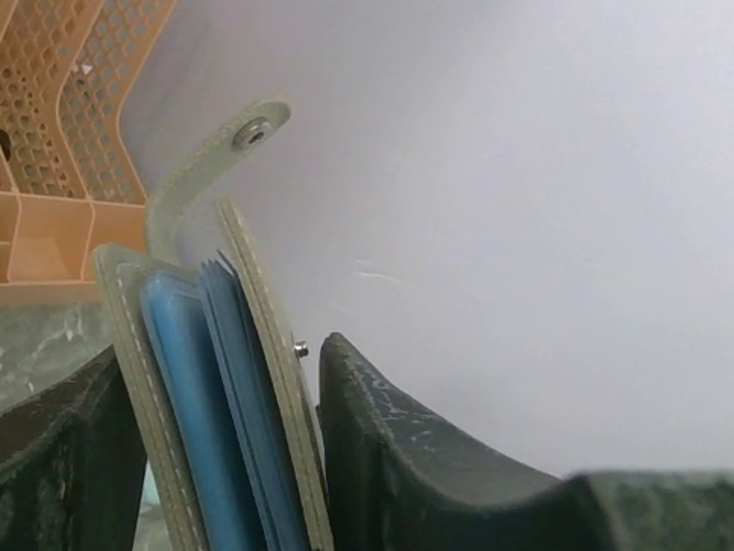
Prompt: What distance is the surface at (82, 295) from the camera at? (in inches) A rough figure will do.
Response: 24

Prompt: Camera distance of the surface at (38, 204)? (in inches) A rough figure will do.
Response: 21

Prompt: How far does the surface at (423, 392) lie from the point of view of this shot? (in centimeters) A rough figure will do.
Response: 74

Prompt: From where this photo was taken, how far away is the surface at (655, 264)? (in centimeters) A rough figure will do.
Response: 64

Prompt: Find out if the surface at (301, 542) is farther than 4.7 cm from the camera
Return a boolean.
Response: True

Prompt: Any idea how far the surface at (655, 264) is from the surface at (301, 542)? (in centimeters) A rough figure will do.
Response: 61

